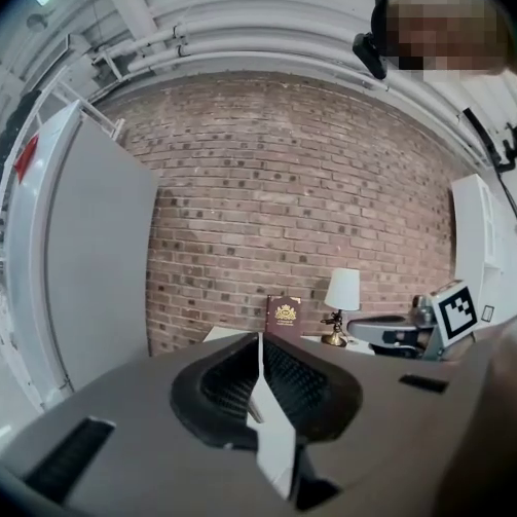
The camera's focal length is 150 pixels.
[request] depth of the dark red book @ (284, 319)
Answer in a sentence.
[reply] Its depth is about 66.7cm.
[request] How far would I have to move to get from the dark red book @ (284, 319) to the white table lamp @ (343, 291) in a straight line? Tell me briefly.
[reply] Best guess: 29.0cm.
